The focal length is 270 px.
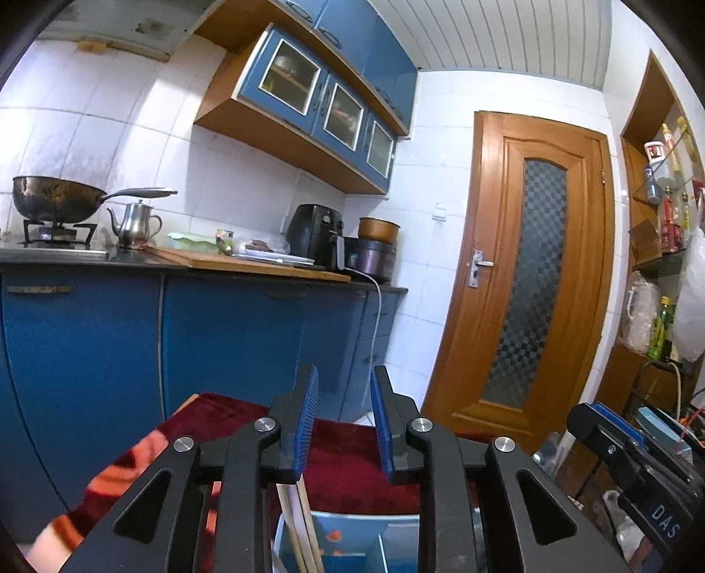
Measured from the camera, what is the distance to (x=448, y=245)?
4.495 feet

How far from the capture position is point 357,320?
1168mm

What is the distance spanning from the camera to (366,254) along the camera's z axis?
1.346 meters

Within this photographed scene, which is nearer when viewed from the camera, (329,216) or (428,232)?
(329,216)

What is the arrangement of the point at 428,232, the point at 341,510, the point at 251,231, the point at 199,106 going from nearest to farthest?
1. the point at 341,510
2. the point at 199,106
3. the point at 251,231
4. the point at 428,232

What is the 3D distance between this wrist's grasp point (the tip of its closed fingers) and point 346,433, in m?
0.307

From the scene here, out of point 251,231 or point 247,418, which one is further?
point 251,231

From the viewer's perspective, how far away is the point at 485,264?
1173 millimetres

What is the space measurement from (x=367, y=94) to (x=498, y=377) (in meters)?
1.566

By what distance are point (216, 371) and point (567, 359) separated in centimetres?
148.1

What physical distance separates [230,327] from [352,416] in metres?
0.988

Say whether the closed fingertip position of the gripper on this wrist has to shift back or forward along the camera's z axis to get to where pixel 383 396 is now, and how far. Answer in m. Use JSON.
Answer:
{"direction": "back", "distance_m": 0.035}

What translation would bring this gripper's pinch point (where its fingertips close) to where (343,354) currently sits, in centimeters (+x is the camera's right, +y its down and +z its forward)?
(-1.2, 18.6, 100.8)

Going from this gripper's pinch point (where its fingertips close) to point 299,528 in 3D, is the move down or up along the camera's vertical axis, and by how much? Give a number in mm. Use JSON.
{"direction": "down", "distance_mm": 98}

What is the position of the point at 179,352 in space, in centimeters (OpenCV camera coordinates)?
(-37.7, 11.4, 52.6)

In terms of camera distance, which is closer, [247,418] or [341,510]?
[341,510]

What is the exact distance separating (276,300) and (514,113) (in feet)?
5.226

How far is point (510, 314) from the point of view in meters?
1.152

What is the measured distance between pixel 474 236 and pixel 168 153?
1400 mm

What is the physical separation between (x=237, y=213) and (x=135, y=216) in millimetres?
488

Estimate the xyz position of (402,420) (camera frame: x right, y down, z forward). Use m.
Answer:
(0.018, 0.039, 0.083)

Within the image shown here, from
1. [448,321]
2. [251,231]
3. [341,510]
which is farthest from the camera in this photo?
[448,321]

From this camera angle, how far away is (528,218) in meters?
1.084

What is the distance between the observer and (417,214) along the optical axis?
145.6 cm

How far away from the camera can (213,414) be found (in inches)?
13.62

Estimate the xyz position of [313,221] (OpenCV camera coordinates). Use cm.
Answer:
(-13.7, -33.4, 110.3)

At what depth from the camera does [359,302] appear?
1139 mm
